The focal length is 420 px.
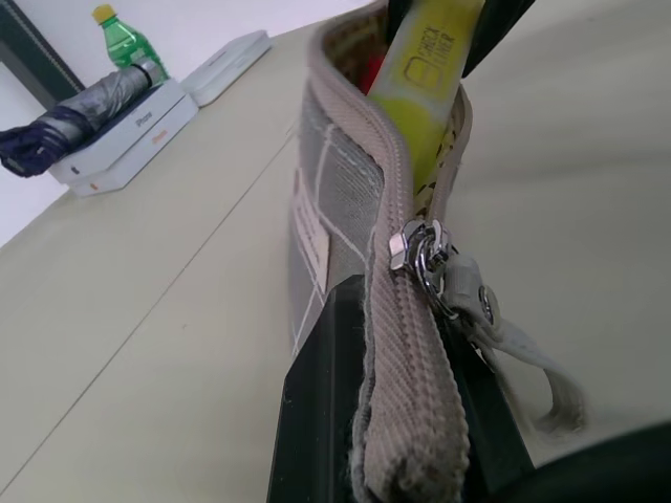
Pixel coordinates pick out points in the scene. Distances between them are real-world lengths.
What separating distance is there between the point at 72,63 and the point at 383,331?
1039mm

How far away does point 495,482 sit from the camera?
2.18 inches

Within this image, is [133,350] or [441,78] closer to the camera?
[441,78]

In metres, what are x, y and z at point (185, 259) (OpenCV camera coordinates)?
(-0.110, 0.004, 0.304)

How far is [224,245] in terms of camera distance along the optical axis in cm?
29.5

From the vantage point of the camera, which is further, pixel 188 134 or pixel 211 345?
pixel 188 134

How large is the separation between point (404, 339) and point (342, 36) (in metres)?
0.115

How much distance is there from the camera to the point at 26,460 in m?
0.221

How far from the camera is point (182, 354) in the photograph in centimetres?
22.9

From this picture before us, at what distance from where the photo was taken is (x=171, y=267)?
30.5 cm

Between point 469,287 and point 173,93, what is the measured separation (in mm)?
591

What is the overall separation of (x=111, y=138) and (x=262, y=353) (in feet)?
1.328

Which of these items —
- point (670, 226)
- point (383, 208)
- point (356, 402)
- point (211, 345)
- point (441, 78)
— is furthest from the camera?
point (211, 345)

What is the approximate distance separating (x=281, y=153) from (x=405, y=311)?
32.2cm

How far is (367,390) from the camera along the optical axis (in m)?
0.061

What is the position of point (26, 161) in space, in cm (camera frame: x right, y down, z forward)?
(-33.8, -10.2, 45.0)

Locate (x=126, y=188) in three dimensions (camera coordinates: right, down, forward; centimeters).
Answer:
(-24.8, -7.9, 49.0)

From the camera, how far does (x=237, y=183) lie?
361mm

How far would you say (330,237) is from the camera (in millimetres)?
120

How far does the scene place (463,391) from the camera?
6.2 cm

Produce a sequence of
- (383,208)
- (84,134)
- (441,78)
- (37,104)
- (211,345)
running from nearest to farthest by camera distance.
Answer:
(383,208) < (441,78) < (211,345) < (84,134) < (37,104)

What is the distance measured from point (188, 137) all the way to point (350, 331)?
0.521 meters

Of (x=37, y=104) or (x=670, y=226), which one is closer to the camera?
(x=670, y=226)
